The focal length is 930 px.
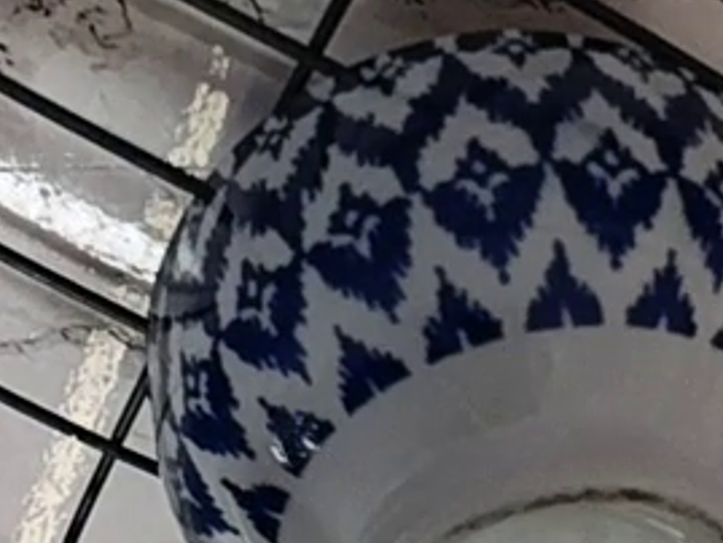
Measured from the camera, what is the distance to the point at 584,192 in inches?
3.95

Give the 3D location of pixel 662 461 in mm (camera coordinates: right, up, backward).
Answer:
(31, -20, -92)

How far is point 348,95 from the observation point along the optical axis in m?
0.121

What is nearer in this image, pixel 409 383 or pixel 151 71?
pixel 409 383

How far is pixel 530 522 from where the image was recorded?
3.62 inches

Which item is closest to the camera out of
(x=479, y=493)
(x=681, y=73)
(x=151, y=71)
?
(x=479, y=493)

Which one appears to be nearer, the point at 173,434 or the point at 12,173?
the point at 173,434

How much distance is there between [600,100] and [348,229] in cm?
3.4

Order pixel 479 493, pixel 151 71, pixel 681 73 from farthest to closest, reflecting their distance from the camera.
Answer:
pixel 151 71 > pixel 681 73 > pixel 479 493

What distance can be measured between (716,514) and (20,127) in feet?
0.430

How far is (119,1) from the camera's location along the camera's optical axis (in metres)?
0.150

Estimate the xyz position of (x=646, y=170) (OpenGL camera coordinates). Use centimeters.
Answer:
(3.2, 1.1, -10.2)

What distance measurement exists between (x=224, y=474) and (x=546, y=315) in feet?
0.145

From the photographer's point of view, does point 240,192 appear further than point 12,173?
No

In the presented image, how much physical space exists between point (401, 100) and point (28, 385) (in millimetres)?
114

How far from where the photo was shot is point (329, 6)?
13.4cm

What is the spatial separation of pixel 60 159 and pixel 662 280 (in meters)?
0.111

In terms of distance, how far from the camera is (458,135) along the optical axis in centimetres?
10.7

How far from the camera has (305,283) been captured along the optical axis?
106mm

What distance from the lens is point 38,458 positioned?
7.70 inches

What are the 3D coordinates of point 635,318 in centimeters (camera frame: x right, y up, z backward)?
(2.9, -0.5, -9.7)

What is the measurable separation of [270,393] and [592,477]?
1.48 inches

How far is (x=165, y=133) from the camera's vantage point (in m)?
0.160
